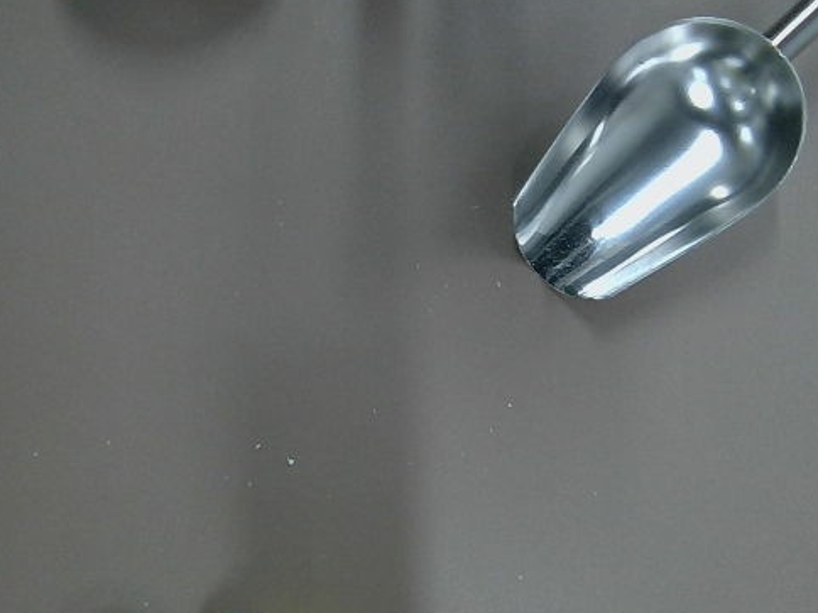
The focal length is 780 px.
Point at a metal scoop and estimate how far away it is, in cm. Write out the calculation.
Pixel: (685, 134)
Endpoints: (658, 34), (797, 147)
Size in the image = √((797 - 658)² + (147 - 34)²) = 179 px
Real size ≈ 8.6 cm
Distance = focal length · real size / size in the image = 780 · 8.6 / 179 = 37.5 cm
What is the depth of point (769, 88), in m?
0.374
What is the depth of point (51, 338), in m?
0.431
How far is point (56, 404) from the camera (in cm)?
42.8
